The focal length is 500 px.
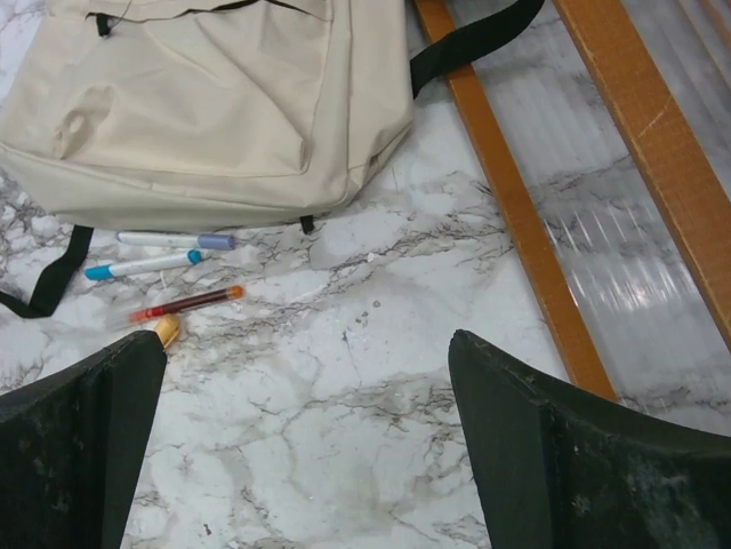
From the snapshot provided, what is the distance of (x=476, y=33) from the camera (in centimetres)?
34.0

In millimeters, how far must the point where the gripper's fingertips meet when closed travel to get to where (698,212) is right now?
156

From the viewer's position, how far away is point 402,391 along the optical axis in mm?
372

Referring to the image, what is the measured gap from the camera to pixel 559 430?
83mm

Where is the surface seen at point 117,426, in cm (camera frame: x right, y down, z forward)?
(-5.8, 3.6, 11.1)

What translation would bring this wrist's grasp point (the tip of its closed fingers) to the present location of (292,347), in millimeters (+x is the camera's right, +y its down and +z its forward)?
(-41, 39, 250)

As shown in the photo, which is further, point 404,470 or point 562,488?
point 404,470

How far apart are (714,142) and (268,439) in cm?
37.7

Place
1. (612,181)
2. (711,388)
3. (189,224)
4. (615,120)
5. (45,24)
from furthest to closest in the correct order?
(45,24), (189,224), (612,181), (711,388), (615,120)

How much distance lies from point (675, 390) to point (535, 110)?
212 mm

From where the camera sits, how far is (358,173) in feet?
1.241

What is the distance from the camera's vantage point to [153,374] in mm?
136

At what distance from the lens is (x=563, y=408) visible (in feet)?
0.290

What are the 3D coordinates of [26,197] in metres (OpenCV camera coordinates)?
(-0.360, -0.082, 0.493)

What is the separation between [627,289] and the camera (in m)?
0.345

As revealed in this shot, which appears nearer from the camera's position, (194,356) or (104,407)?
(104,407)

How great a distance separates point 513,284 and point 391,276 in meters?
0.089

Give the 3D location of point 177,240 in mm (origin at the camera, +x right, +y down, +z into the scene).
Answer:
(-167, -30, 428)

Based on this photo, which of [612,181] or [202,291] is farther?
[202,291]

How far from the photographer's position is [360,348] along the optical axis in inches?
15.13

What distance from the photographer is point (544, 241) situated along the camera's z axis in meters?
0.341

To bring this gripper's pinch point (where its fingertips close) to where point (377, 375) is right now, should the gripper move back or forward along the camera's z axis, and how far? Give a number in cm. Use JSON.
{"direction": "forward", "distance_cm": 23.0}

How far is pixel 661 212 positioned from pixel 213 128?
0.315 metres

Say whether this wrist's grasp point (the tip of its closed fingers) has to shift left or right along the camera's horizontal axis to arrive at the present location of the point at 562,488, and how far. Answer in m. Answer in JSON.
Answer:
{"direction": "right", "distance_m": 0.050}

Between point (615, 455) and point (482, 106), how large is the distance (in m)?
0.334

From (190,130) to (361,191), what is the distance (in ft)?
0.480

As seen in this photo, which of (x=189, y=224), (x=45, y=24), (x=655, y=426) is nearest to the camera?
(x=655, y=426)
